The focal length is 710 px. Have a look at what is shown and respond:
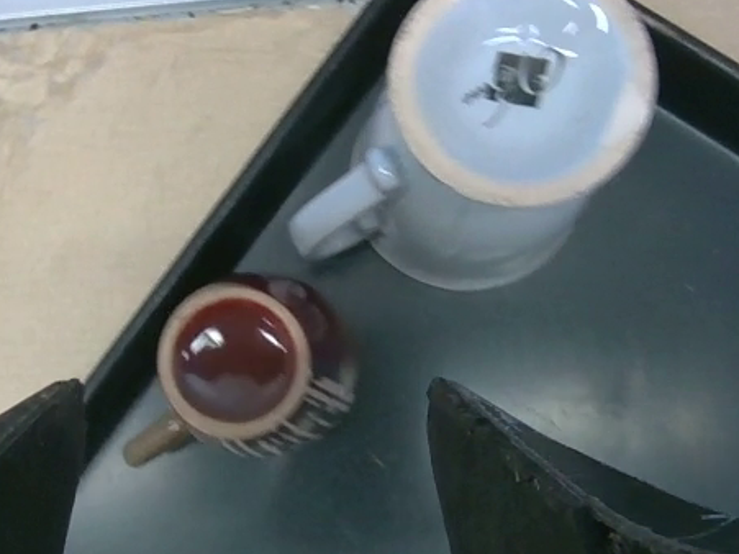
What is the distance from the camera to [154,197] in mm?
284

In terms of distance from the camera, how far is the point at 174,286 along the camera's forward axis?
0.840ft

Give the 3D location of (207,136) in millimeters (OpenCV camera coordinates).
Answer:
(-67, -57, 287)

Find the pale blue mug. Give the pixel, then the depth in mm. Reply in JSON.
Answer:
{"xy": [520, 79], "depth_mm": 200}

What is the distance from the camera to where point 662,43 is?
10.67 inches

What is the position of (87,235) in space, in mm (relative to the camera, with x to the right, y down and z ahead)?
(-116, -18, 281)

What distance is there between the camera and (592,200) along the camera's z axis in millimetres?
285

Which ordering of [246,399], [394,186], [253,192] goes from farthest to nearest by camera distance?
1. [253,192]
2. [394,186]
3. [246,399]

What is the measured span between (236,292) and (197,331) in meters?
0.01

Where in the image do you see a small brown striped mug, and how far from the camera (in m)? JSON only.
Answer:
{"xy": [254, 361], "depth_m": 0.188}

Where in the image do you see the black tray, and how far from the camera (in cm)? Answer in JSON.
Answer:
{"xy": [700, 333], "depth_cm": 28.0}

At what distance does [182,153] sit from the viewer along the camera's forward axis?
0.29m

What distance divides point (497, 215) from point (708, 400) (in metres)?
0.13

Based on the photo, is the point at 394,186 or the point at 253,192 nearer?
the point at 394,186

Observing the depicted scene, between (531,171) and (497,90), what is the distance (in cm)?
2.5

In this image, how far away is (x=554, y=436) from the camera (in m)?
0.27

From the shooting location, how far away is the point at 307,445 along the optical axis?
272 millimetres

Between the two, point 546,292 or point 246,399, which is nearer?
point 246,399

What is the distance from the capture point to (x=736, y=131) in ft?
0.92

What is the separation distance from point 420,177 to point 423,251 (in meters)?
0.05
